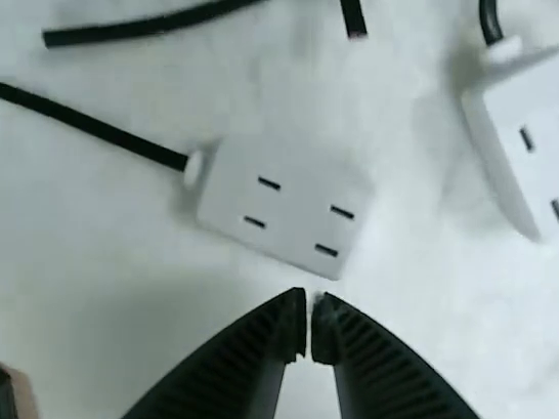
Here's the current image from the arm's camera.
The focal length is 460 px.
The camera sees the four-slot socket block at a depth of 16 cm.
From the image, the width of the four-slot socket block is estimated at 4 cm.
The actual length of the four-slot socket block is close to 6 cm.
